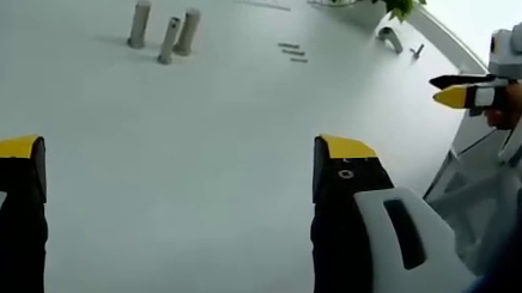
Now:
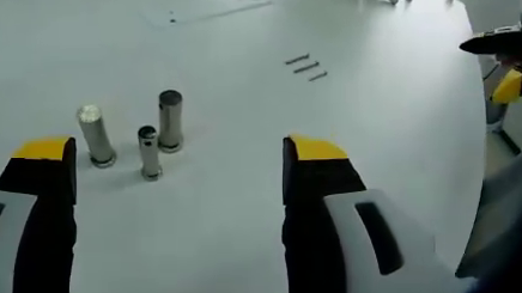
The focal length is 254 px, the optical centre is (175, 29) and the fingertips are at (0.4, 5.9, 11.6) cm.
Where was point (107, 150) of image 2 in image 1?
[142, 36]
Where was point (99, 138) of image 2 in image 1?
[143, 22]
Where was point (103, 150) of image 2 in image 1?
[140, 34]
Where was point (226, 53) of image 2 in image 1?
[239, 24]
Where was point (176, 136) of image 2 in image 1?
[186, 48]
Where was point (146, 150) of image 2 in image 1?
[170, 31]
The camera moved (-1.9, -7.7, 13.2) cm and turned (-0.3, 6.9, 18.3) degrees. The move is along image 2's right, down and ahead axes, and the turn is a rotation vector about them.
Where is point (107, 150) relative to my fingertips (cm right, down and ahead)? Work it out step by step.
Match in image 1: (142, 36)
Lens distortion: too large to triangulate
Depth: about 19.7 cm
Right of the camera: about -5.9 cm
Down from the camera: about 10.5 cm
Offset = (right, down, depth) - fingertips = (-5.9, 10.5, 19.7) - (0.4, 5.9, 11.6) = (-6.3, 4.6, 8.1) cm
If I closed now, would that point be between the fingertips? no
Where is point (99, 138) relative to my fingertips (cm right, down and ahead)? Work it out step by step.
Match in image 1: (143, 22)
Lens distortion: too large to triangulate
Depth: about 18.5 cm
Right of the camera: about -6.1 cm
Down from the camera: about 8.8 cm
Offset = (right, down, depth) - fingertips = (-6.1, 8.8, 18.5) - (0.4, 5.9, 11.6) = (-6.5, 2.9, 6.9) cm
If I closed now, would that point be between the fingertips? no
